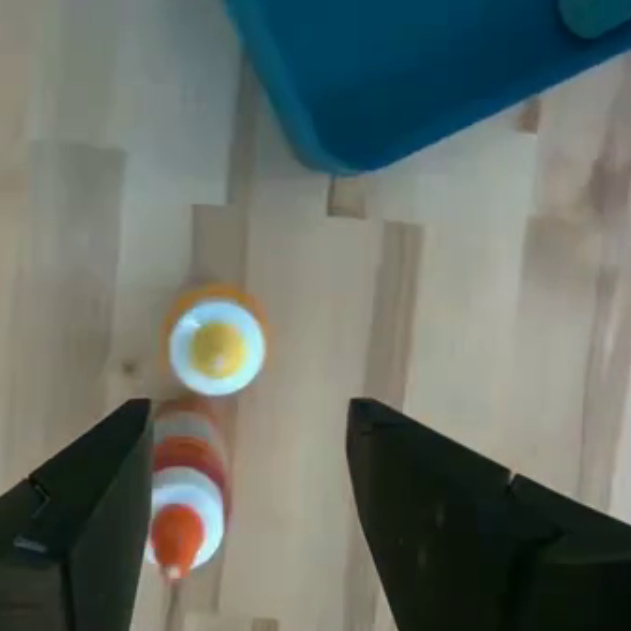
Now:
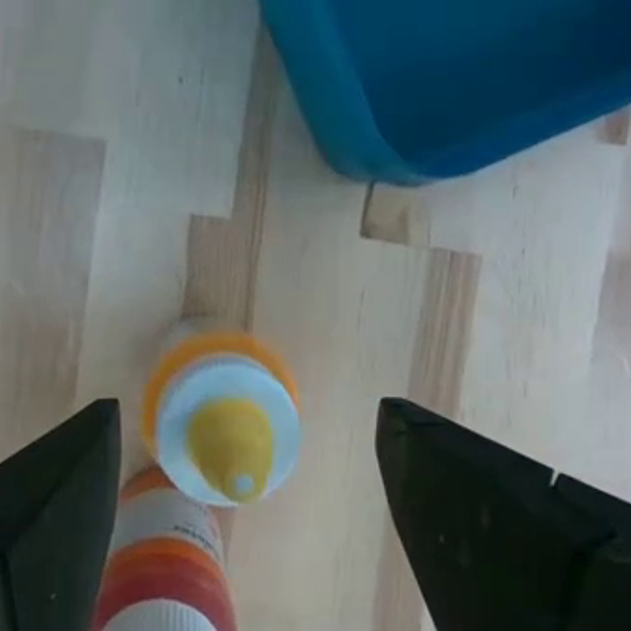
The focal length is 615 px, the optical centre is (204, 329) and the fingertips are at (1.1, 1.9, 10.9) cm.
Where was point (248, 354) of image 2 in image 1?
[244, 311]
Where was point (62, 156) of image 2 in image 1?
[91, 164]
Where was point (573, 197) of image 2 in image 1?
[497, 176]
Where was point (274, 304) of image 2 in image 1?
[262, 271]
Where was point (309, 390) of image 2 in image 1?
[292, 337]
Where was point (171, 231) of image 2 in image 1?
[178, 218]
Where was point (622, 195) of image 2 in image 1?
[536, 172]
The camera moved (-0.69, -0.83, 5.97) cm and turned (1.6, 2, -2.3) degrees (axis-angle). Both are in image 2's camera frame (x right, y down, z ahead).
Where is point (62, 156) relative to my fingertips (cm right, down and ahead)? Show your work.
In image 1: (91, 164)
Lens distortion: small
With the camera's turn undone = (91, 164) rotated by (-1.6, -2, 2.3) degrees = (76, 176)
Parallax in y = 176 − 156 = 20 px
Pixels from centre = 176 − 329 = -153 px
Depth = (focal length × move down − pixels from centre × move ahead) ÷ parallax = (615 × (-0.83) − (-153) × 5.97) ÷ 20 = (-510.45 − (-913.41)) ÷ 20 = 402.96 ÷ 20 = 20.1 cm
Right of the camera = (x − centre x) × depth ÷ focal length = (62 − 204) × 20.1 ÷ 615 = -4.6 cm
Down from the camera = (y − centre y) × depth ÷ focal length = (156 − 329) × 20.1 ÷ 615 = -5.7 cm
From the fingertips = (right, down, depth) − fingertips = (-4.6, -5.7, 20.1) − (1.1, 1.9, 10.9) = (-5.7, -7.6, 9.2) cm
Between the fingers? no
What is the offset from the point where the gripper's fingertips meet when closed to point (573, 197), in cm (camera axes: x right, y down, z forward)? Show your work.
In image 1: (497, 176)
Lens distortion: small
With the camera's turn undone = (497, 176) rotated by (-1.6, -2, 2.3) degrees = (475, 208)
Parallax in x = 475 − 573 = -98 px
Pixels from centre = 475 − 204 = 271 px
Depth = (focal length × move right − pixels from centre × move ahead) ÷ parallax = (615 × (-0.69) − 271 × 5.97) ÷ (-98) = (-424.35 − 1617.87) ÷ (-98) = -2042.22 ÷ (-98) = 20.8 cm
Right of the camera ≈ 12.7 cm
Down from the camera ≈ -4.5 cm
From the fingertips = (right, down, depth) − fingertips = (12.7, -4.5, 20.8) − (1.1, 1.9, 10.9) = (11.6, -6.4, 9.9) cm
Between the fingers? no
